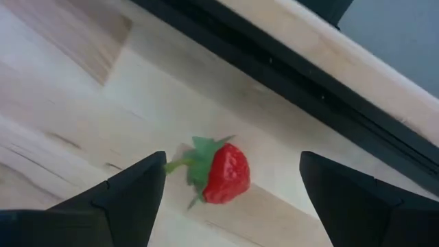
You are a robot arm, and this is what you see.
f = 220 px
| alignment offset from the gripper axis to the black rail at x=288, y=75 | right: 27 mm; up: 37 mm |
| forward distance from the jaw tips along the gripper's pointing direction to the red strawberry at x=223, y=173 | 22 mm |
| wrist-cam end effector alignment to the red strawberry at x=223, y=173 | left: 9 mm; down: 21 mm |
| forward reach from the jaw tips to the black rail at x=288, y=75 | 29 mm |
